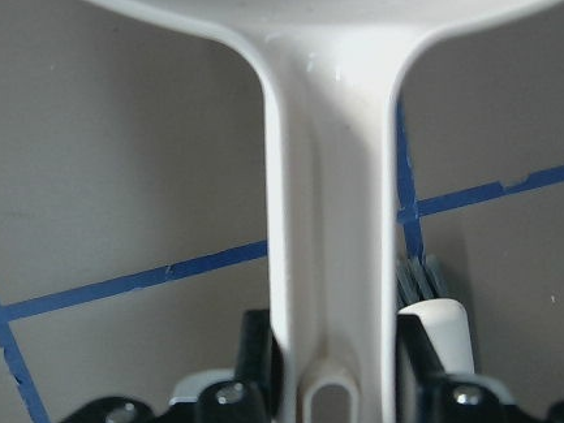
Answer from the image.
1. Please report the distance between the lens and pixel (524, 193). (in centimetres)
About 34.3 cm
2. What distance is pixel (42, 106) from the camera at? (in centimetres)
About 28.8 cm
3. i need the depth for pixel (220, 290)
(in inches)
About 13.1 in
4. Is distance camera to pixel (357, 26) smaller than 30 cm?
Yes
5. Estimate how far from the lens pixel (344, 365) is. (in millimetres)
About 145 mm
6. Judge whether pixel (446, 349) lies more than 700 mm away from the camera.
No
